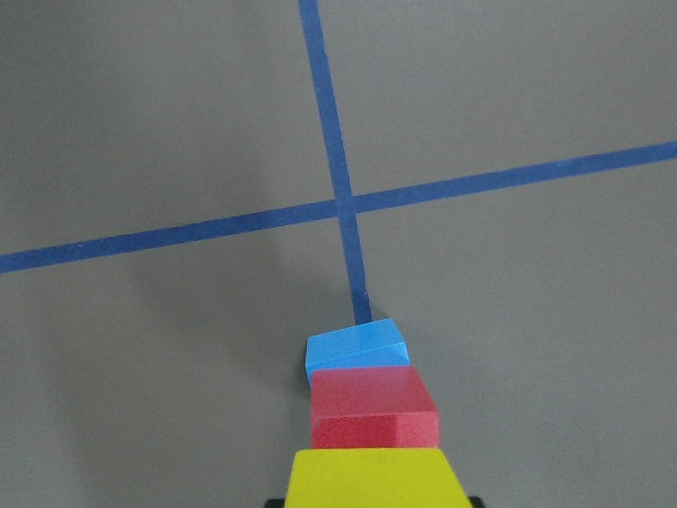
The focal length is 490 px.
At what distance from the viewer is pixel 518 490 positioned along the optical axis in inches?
11.93

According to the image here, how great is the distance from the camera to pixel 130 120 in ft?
0.866

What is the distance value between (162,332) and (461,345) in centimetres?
17.3

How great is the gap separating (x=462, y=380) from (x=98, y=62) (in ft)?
0.883

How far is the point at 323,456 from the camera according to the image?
0.154 metres

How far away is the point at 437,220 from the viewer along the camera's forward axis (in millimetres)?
280

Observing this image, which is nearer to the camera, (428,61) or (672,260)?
(428,61)

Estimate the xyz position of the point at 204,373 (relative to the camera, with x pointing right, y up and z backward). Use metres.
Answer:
(-0.077, -0.067, -0.284)

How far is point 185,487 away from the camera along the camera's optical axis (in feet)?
0.957

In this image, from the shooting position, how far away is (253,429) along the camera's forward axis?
0.949ft

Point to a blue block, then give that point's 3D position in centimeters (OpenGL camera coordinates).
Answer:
(355, 347), at (0.9, -4.6, -24.6)

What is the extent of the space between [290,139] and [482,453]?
219 mm

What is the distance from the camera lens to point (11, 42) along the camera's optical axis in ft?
0.839

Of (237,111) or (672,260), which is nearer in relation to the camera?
(237,111)

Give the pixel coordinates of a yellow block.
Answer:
[377,478]

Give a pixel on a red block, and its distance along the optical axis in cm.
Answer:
[372,406], 19.8 cm

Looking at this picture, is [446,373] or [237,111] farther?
[446,373]

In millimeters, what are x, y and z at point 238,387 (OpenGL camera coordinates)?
(-58, -77, -286)

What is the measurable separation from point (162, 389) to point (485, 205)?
0.213 meters

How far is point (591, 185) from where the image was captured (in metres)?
0.282
